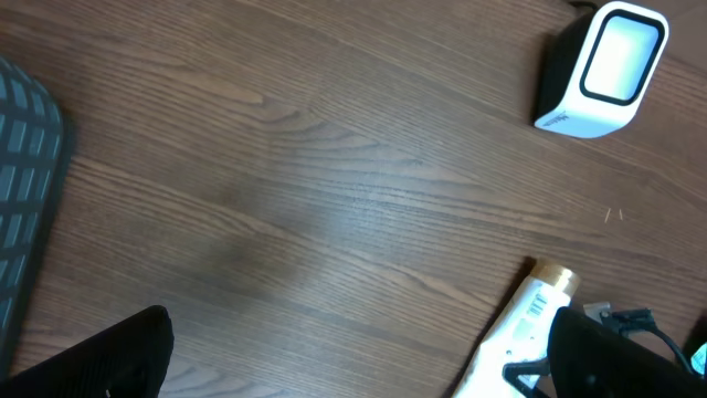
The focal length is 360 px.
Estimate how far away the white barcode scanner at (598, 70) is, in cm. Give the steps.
Actual size ~ 10.5 cm
Edges: (550, 49), (644, 90)
Size in pixels = sqrt((644 - 550)**2 + (90 - 49)**2) = 103 px
Distance = focal length * actual size / size in pixels = 360 * 10.5 / 103 = 36.7 cm
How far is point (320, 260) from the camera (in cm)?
38.4
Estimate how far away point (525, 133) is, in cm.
42.7
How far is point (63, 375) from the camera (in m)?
0.063
